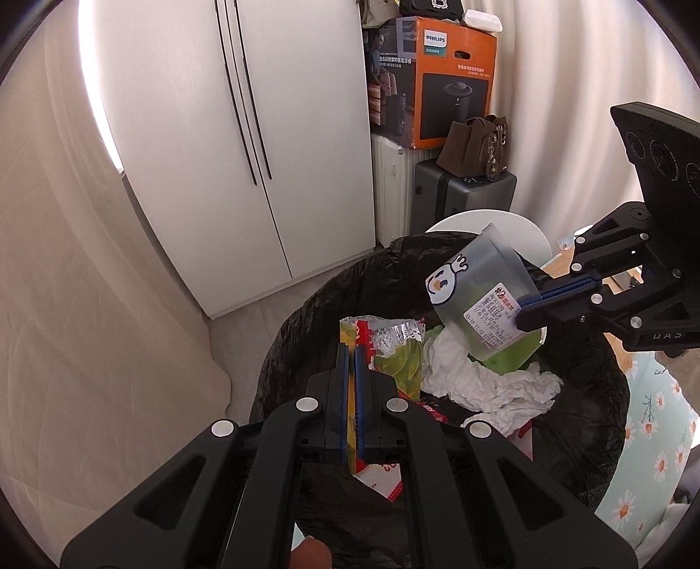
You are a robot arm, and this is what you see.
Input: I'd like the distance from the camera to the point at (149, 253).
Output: Approximately 31.6 in.
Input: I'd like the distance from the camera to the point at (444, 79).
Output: Approximately 27.9 in.
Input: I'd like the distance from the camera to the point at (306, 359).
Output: Approximately 6.9 in.
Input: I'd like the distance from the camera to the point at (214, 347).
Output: Approximately 48.2 in.
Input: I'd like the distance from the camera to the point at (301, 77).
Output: Approximately 30.0 in.
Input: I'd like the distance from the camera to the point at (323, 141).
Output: Approximately 38.9 in.
